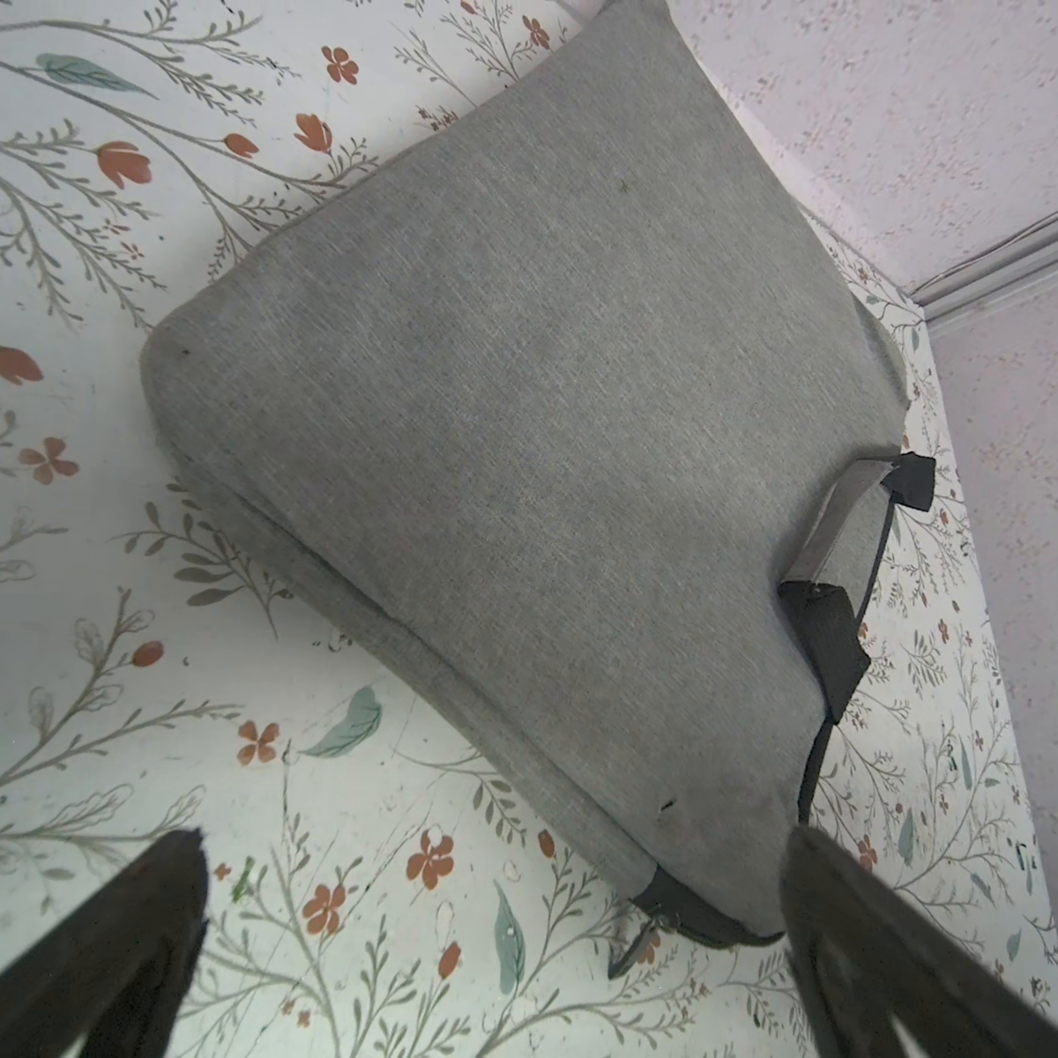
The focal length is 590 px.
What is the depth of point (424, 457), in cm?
17.9
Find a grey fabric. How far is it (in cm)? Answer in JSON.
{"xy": [522, 398], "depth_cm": 20.2}
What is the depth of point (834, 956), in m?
0.080
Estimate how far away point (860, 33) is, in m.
0.405
